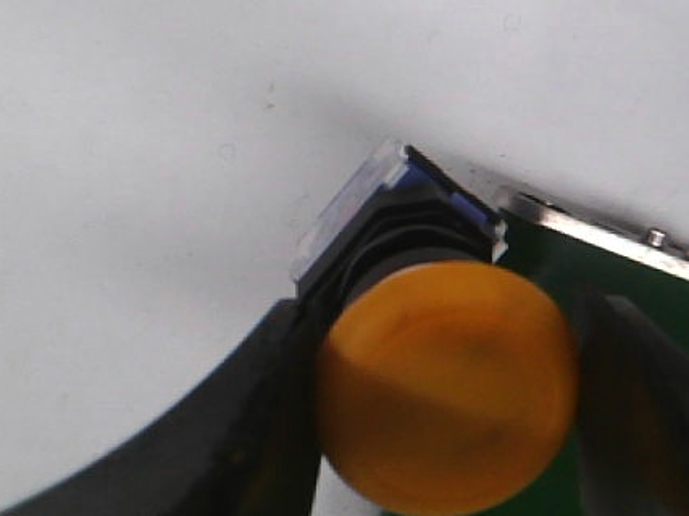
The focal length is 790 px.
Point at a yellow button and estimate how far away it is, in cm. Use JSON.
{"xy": [446, 389], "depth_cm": 10.8}
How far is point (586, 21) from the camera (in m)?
0.27
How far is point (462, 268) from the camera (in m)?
0.11
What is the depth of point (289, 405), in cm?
9.9
